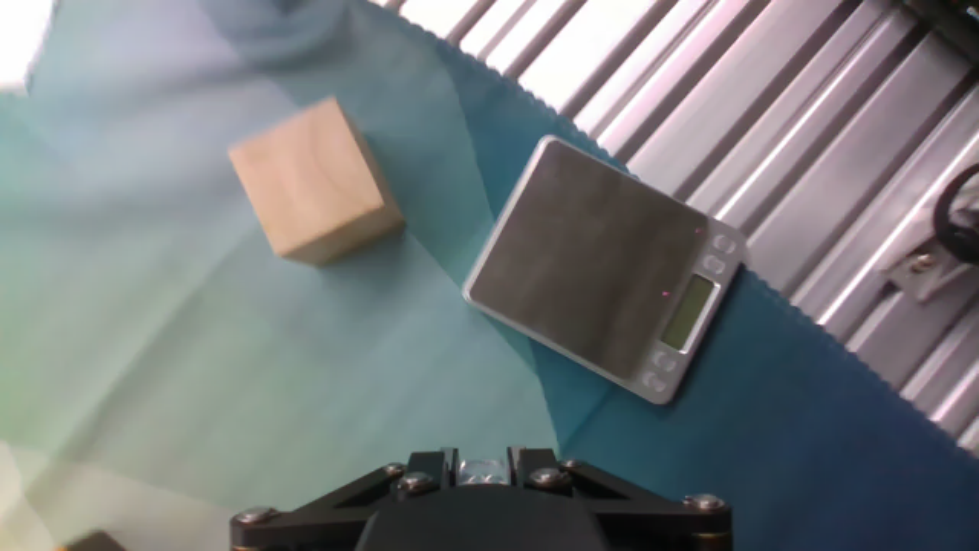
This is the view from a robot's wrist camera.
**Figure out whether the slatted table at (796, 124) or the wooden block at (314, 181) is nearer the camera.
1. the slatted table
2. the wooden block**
2

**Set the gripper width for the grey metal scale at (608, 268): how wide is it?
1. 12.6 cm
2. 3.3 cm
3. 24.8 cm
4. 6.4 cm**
1

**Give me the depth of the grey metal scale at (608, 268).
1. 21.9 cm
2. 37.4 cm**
2

